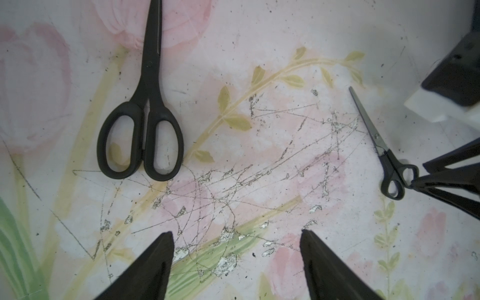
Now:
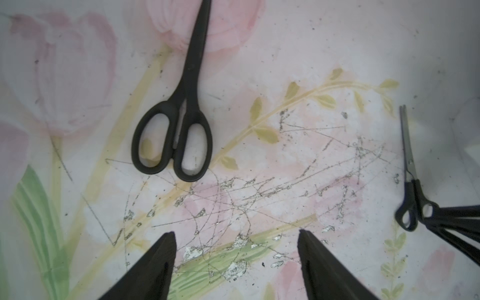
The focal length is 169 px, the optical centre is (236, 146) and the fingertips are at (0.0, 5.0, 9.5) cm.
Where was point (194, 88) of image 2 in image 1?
[156, 86]
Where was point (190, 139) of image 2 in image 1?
[159, 137]
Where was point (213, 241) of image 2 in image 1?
[198, 238]
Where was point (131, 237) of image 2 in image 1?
[111, 248]
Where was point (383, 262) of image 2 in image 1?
[376, 234]
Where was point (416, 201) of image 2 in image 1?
[396, 170]
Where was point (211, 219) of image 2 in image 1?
[193, 216]
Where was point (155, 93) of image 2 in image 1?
[116, 96]
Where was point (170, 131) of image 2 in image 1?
[136, 132]
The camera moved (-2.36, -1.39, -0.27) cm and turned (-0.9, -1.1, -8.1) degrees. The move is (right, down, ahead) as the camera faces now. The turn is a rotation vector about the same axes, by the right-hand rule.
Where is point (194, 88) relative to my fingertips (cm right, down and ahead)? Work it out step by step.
In image 1: (156, 86)
Lens distortion: small
With the camera's turn undone = (156, 86) rotated by (0.9, 1.1, 8.1) degrees = (169, 73)
Shift in x = 169 - 194 = -25 px
Pixels from centre = 169 - 236 = -67 px
Depth = (focal length · move right - pixels from centre · move ahead) / shift = (169 · (-2.36) - (-67) · (-0.27)) / (-25) = (-398.84 - 18.09) / (-25) = -416.93 / (-25) = 16.7 cm
Right of the camera ≈ -4.2 cm
Down from the camera ≈ -5.3 cm
From the fingertips = (right, down, depth) - fingertips = (-4.2, -5.3, 16.7) - (0.0, 5.0, 9.5) = (-4.2, -10.3, 7.2) cm
Would the fingertips close on that exact spot? no
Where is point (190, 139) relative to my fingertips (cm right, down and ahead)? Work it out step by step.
In image 1: (159, 137)
Lens distortion: small
With the camera's turn undone = (159, 137) rotated by (0.9, 1.1, 8.1) degrees = (165, 124)
Shift in x = 165 - 190 = -25 px
Pixels from centre = 165 - 236 = -71 px
Depth = (focal length · move right - pixels from centre · move ahead) / shift = (169 · (-2.36) - (-71) · (-0.27)) / (-25) = (-398.84 - 19.17) / (-25) = -418.01 / (-25) = 16.7 cm
Right of the camera = (x - centre x) · depth / focal length = (190 - 236) · 16.7 / 169 = -4.5 cm
Down from the camera = (y - centre y) · depth / focal length = (139 - 146) · 16.7 / 169 = -0.7 cm
From the fingertips = (right, down, depth) - fingertips = (-4.5, -0.7, 16.7) - (0.0, 5.0, 9.5) = (-4.5, -5.7, 7.2) cm
Would the fingertips close on that exact spot? no
